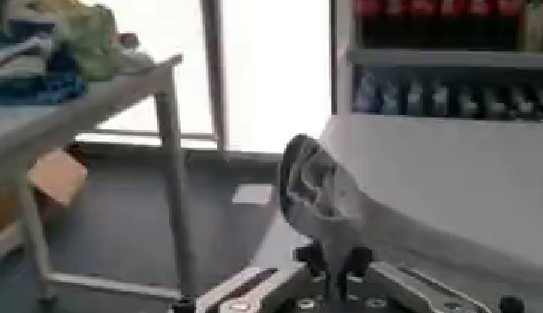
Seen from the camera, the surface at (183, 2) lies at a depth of 2.2 m.
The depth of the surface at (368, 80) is 1.6 m.
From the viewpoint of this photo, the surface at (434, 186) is 0.5 m away.
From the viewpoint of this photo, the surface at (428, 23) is 1.3 m away.
